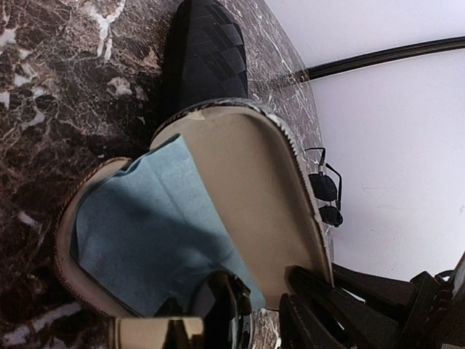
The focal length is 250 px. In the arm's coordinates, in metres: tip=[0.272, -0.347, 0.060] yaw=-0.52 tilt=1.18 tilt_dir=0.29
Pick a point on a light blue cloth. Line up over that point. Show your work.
Light blue cloth: pixel (138, 225)
Going straight down, the gripper lands at: (151, 294)
Gap right in the image ≈ -0.024 m
Gap up in the image ≈ 0.034 m
Image right, in the arm's axes = (cos(yaw), sin(yaw)) = (cos(-0.52), sin(-0.52)) = (0.868, -0.497)
Image up, in the arm's axes = (-sin(yaw), cos(yaw)) = (0.497, 0.868)
Move = gap right · image right + gap up · image up = -0.024 · (0.868, -0.497) + 0.034 · (0.497, 0.868) = (-0.004, 0.041) m
Target = tip + move = (0.272, -0.347) + (-0.004, 0.041) = (0.268, -0.306) m
Length of the move = √((-0.004)² + 0.041²) = 0.041 m
Lined up before the move (within 0.02 m)? 0.041 ≥ 0.02, so no
